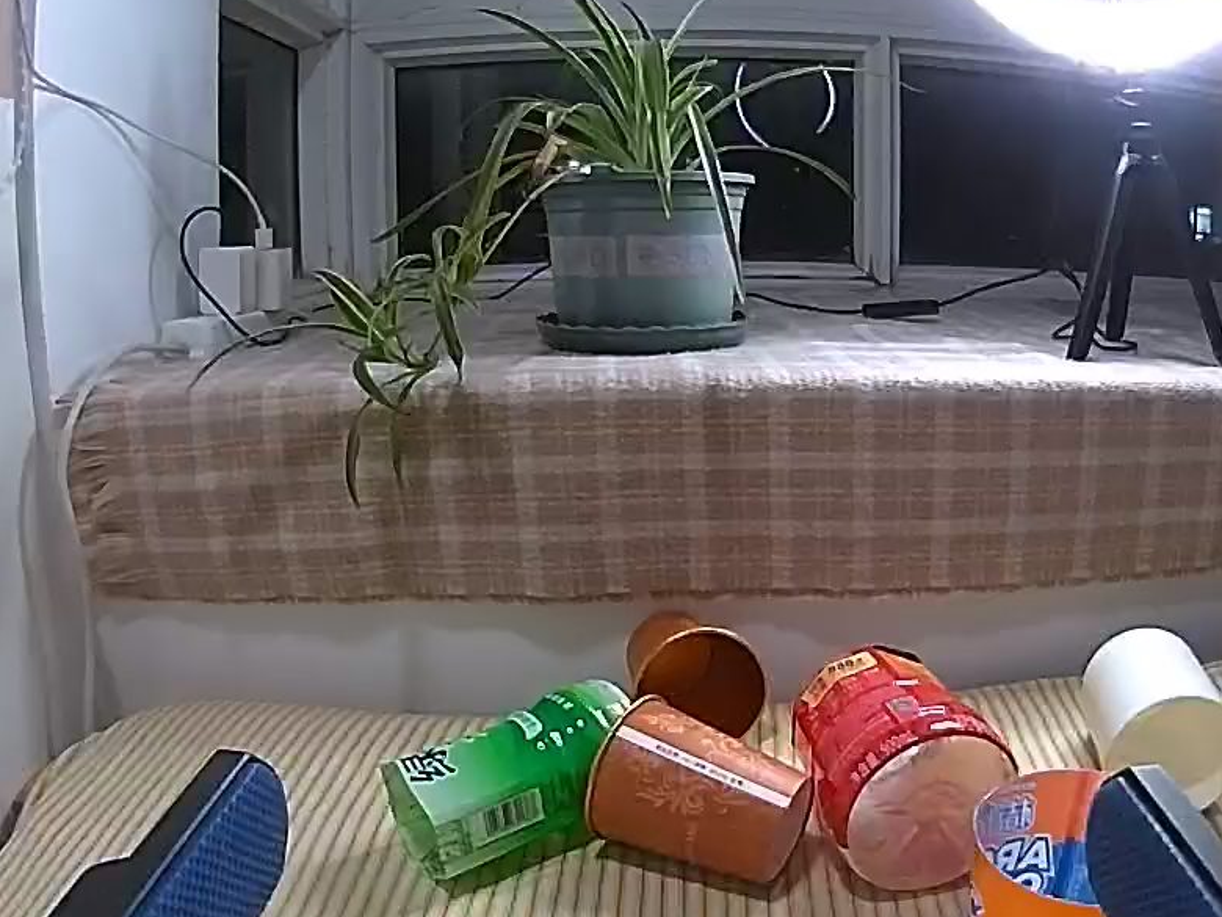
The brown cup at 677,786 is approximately 5.8 centimeters in width.
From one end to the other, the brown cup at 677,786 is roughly 9.0 centimeters.
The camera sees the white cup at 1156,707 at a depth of 40.3 centimeters.
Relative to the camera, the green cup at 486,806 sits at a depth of 38.5 centimeters.
